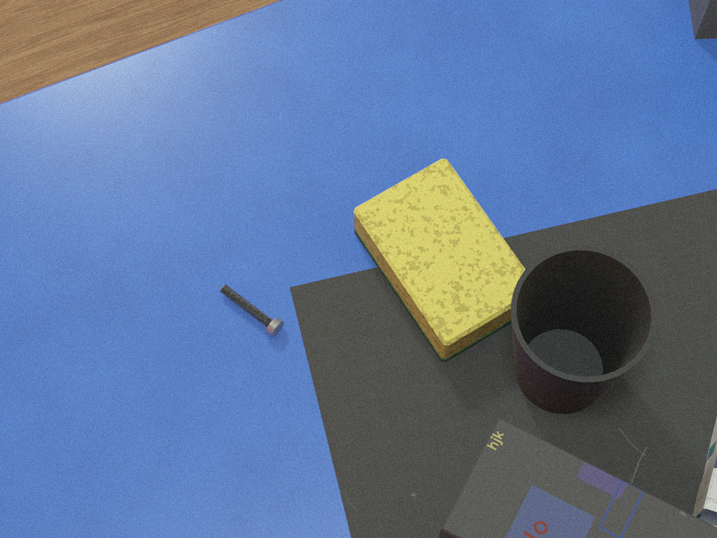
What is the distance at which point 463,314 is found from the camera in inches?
33.76

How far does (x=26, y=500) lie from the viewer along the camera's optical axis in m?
0.85

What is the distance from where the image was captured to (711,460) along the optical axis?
2.748ft

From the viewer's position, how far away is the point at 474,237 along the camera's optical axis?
875 millimetres

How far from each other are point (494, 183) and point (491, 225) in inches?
2.14

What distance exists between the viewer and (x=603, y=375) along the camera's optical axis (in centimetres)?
77.7

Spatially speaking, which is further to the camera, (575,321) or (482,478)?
(575,321)

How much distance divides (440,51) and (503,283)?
0.18m

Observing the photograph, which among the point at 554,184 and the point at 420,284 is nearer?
the point at 420,284

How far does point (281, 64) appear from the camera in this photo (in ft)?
3.14

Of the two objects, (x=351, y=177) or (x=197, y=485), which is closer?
(x=197, y=485)

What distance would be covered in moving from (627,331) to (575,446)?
78mm

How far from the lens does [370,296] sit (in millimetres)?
897

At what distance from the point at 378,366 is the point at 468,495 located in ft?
0.74

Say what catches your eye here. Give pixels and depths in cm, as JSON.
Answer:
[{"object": "sponge", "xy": [441, 258], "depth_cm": 87.0}]

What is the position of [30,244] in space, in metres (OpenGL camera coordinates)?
(-0.198, 0.015, -0.912)

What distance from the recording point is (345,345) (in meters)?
0.89

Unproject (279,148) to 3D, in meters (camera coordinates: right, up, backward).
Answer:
(-0.049, 0.074, -0.935)
